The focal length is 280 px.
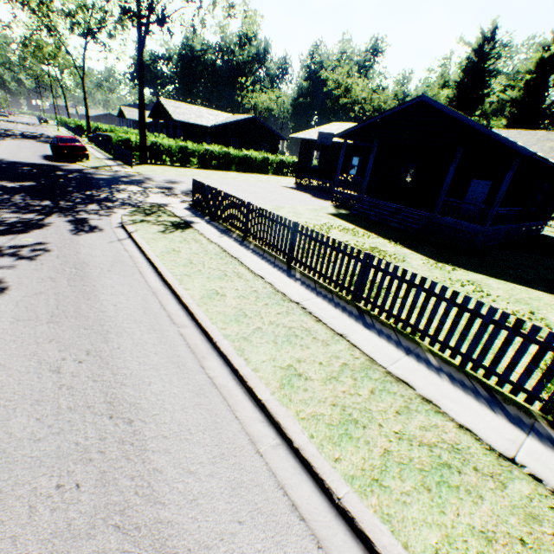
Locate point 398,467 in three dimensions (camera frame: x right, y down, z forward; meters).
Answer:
(1.34, 2.10, 3.05)

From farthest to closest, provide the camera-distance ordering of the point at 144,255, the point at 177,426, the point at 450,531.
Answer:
the point at 144,255 > the point at 177,426 > the point at 450,531

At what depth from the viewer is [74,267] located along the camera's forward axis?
6305 mm

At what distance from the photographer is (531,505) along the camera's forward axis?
2900 millimetres

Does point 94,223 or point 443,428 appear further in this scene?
point 94,223

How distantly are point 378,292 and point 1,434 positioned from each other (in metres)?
6.14

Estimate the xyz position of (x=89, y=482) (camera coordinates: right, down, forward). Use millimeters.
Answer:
(-1761, 1932, 2604)

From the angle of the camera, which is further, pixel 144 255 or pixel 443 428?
pixel 144 255

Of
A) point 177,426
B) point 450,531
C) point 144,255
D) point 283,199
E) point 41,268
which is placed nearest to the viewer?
point 450,531

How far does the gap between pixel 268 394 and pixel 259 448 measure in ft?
2.26

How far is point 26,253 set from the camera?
6566mm

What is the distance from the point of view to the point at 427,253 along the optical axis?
11.9m

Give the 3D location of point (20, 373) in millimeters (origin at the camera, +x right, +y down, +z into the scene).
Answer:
(-3299, 1241, 3561)

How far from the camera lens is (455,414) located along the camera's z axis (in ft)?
12.7

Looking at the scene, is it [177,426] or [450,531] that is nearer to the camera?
[450,531]

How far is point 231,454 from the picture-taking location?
3033 mm

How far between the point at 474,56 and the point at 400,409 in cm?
6132

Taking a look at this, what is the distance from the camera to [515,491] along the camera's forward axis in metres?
3.01

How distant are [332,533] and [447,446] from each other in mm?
1821

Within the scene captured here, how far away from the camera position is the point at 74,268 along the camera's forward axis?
624cm

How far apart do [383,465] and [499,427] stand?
201cm

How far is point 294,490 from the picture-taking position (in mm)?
2809

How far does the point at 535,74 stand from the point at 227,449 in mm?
63388
